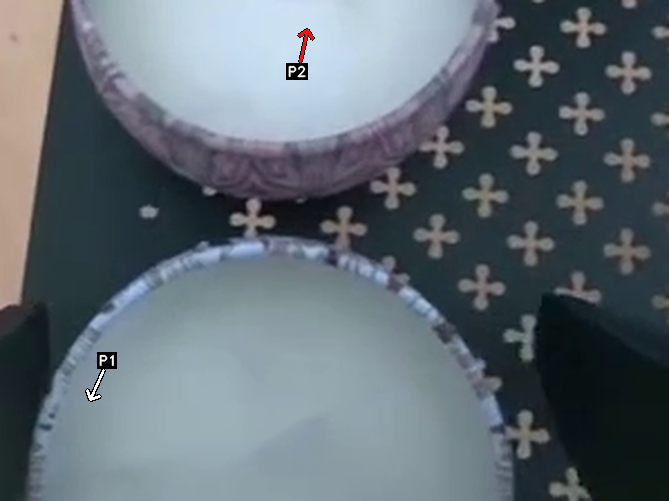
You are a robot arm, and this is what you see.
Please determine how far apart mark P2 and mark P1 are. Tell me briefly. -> Estimated: 0.058 m.
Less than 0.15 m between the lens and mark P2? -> Yes
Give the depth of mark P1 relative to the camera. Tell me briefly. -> 0.093 m.
